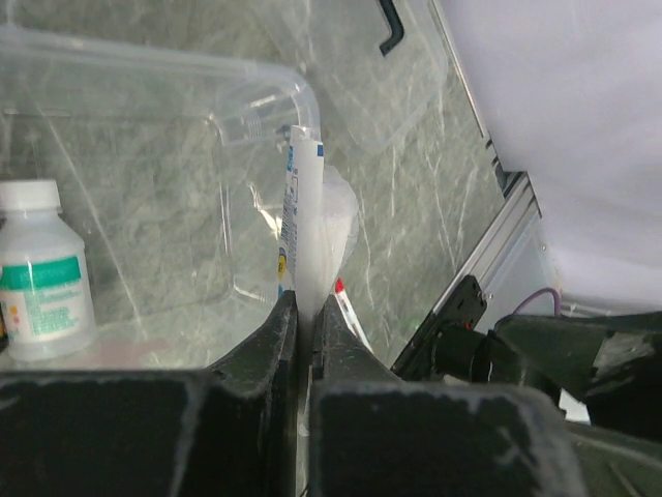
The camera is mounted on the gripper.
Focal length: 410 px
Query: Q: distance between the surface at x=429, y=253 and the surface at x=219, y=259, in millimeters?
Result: 267mm
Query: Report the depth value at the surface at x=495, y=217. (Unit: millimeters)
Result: 575mm
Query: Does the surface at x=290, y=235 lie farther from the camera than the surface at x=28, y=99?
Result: no
